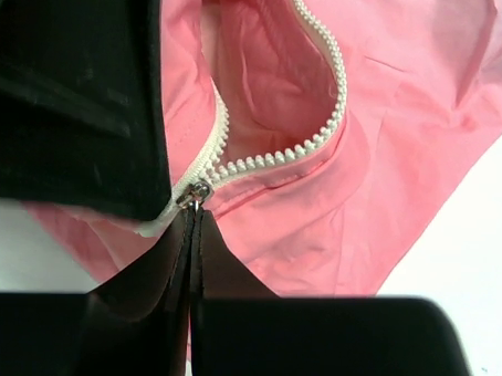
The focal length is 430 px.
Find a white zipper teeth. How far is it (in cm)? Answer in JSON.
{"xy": [233, 170], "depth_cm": 15.2}
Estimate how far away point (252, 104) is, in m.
0.223
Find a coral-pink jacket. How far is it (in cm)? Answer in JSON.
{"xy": [354, 44], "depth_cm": 29.6}
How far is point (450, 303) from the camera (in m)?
0.327
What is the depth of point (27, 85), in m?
0.088
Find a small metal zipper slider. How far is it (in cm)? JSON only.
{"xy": [199, 190], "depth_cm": 14.7}
